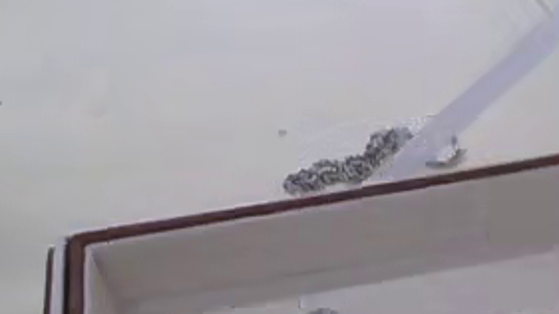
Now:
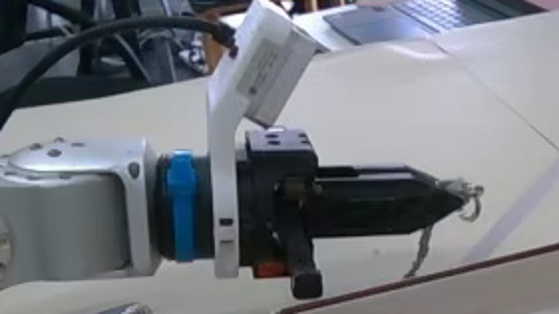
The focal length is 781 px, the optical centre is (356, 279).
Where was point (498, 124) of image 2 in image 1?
out of view
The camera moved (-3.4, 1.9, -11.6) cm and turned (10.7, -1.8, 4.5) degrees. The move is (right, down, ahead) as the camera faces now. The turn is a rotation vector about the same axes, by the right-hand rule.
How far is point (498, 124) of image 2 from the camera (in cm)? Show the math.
Same point in image 1: out of view, so can't triangulate
Depth by eye ≈ 54.3 cm
